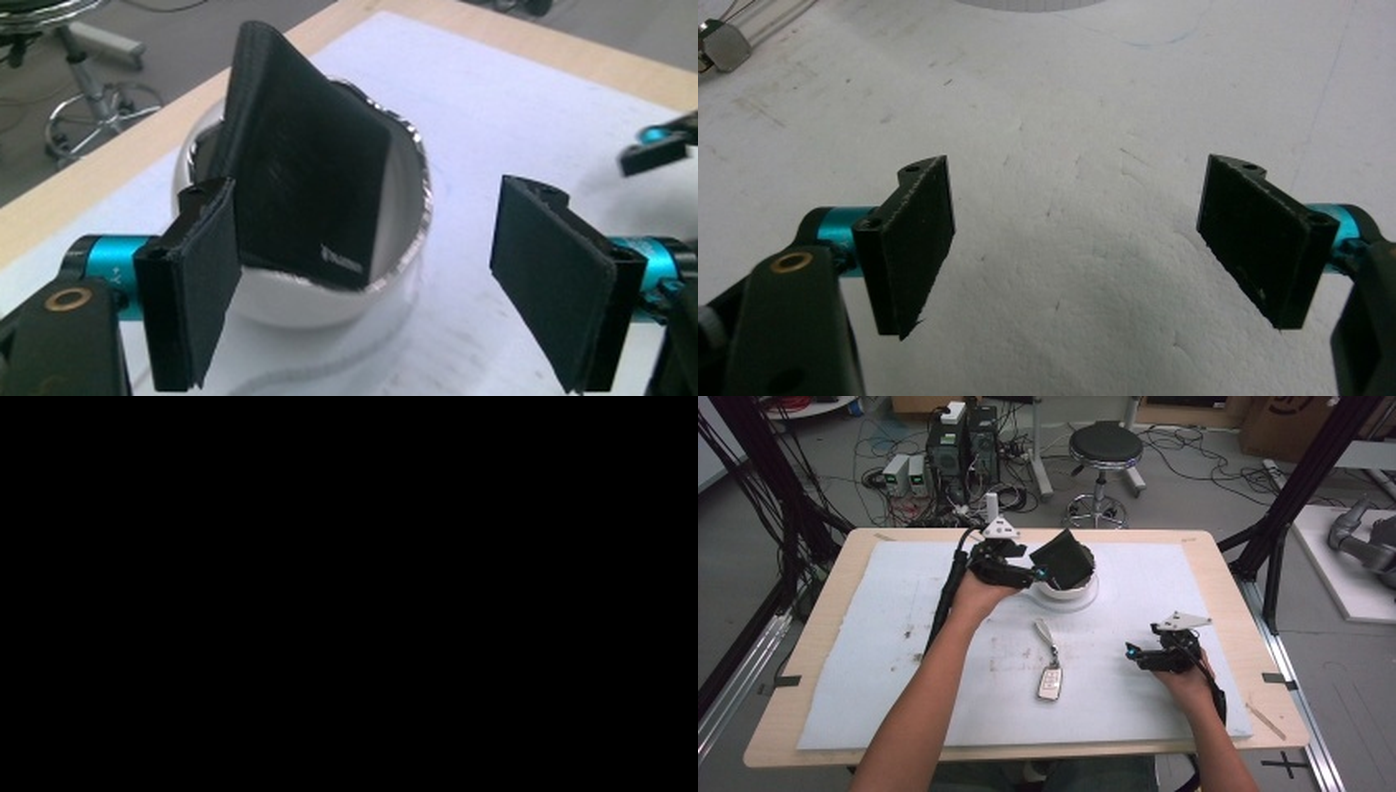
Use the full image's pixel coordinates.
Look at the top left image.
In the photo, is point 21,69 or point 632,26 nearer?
point 21,69

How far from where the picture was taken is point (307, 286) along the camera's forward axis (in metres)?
0.188

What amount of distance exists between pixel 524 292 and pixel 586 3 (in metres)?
2.132

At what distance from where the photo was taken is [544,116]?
1.347 ft

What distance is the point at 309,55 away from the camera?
19.04 inches

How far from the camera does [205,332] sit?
0.082 metres

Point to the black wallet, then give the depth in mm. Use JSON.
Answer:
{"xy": [302, 177], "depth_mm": 204}

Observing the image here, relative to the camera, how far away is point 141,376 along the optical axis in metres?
0.233

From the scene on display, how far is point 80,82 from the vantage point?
1.064 m

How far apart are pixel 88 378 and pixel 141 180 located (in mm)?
318

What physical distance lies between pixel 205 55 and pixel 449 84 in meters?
1.355

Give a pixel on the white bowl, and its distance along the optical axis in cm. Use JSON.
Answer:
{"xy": [302, 299], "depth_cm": 19.7}

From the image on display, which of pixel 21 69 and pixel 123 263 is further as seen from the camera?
pixel 21 69

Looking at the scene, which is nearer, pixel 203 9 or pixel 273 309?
pixel 273 309

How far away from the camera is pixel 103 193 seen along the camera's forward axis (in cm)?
34.1

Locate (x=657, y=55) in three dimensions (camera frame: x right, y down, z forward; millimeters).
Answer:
(1059, -492, 1607)

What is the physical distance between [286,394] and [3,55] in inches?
75.63

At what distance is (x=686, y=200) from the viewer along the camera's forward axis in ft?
1.140

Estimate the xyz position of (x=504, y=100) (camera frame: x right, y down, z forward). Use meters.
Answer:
(0.143, -0.089, 0.423)
